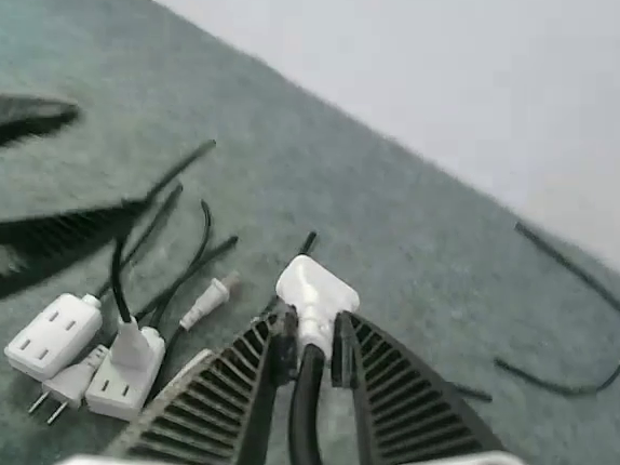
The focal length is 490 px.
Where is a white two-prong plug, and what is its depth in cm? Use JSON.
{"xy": [67, 387], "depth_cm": 28.5}
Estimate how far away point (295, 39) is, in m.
0.515
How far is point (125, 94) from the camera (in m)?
0.466
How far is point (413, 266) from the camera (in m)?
0.413
